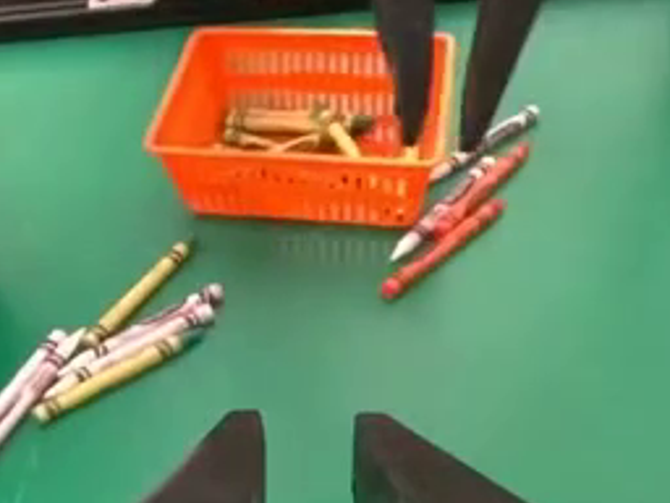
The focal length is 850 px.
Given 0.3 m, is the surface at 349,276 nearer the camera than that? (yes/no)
no
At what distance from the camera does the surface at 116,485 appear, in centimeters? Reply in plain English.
In camera coordinates, the surface at 116,485 has a depth of 36.4 cm.
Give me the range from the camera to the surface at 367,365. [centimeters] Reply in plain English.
The z-distance from the camera to the surface at 367,365 is 40.5 cm.
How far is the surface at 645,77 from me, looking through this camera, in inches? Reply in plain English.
Measured from the camera, the surface at 645,77 is 21.5 in away.
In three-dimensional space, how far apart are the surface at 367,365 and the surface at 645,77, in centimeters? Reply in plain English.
The straight-line distance between the surface at 367,365 and the surface at 645,77 is 27.3 cm.
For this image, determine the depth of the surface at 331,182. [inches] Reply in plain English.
From where the picture was taken, the surface at 331,182 is about 17.4 in away.
